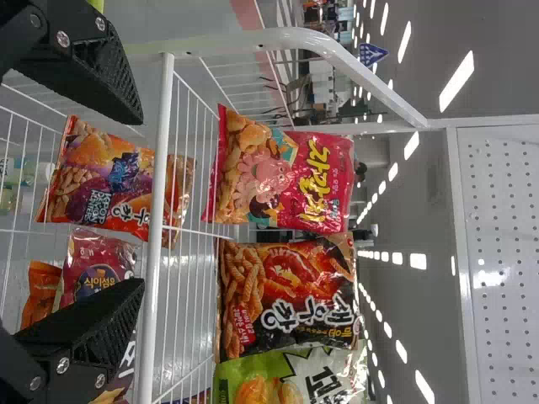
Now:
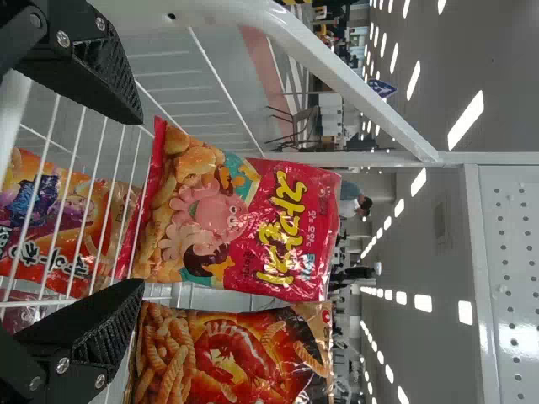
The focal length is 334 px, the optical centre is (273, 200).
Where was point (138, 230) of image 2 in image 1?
[216, 187]
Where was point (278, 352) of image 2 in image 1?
[320, 265]
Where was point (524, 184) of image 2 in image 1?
[489, 141]
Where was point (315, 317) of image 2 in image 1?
[343, 243]
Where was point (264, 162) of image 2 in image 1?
[298, 133]
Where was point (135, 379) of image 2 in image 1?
[223, 289]
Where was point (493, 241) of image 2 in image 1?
[467, 183]
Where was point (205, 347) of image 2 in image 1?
[271, 264]
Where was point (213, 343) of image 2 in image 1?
[276, 261]
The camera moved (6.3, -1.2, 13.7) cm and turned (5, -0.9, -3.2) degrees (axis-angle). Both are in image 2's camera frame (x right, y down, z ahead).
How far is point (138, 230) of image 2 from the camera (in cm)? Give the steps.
In image 1: (216, 187)
Lens distortion: small
With the camera's turn undone = (216, 187) rotated by (-5, 0.9, 3.2) degrees = (221, 213)
Disparity in x = 221 - 138 = 83 px
Pixels from centre = 221 - 273 = -52 px
Depth = (focal length · move right - pixels from centre · move ahead) / disparity = (334 · 6.3 - (-52) · 13.7) / 83 = (2104.2 - (-712.4)) / 83 = 2816.6 / 83 = 33.9 cm
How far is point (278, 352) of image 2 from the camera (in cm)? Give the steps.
In image 1: (320, 265)
Lens distortion: small
With the camera's turn undone = (320, 265) rotated by (-5, 0.9, 3.2) degrees = (322, 299)
Disparity in y = 299 - 352 = -53 px
Pixels from centre = 299 - 200 = 99 px
Depth = (focal length · move down - pixels from centre · move ahead) / disparity = (334 · (-1.2) - 99 · 13.7) / (-53) = (-400.8 - 1356.3) / (-53) = -1757.1 / (-53) = 33.2 cm
